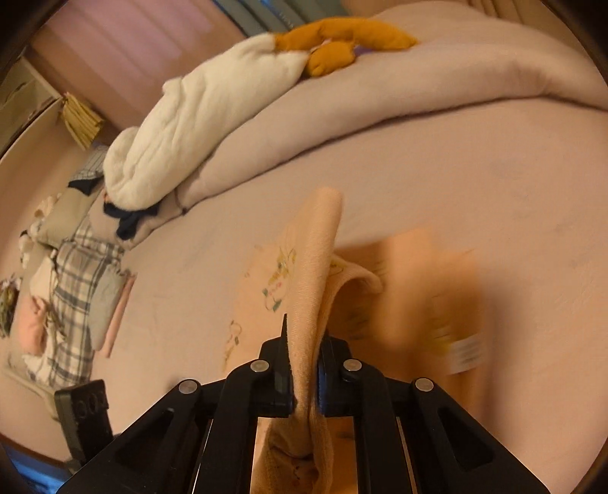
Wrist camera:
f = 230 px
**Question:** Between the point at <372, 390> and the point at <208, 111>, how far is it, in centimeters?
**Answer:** roughly 44 cm

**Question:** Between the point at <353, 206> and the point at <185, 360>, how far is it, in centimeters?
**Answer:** roughly 27 cm

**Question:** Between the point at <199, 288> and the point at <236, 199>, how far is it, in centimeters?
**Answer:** roughly 16 cm

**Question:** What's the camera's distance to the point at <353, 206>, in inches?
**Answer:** roughly 9 in

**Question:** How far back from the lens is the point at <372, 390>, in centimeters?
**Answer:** roughly 7 cm

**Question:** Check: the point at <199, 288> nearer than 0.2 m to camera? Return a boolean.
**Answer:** false

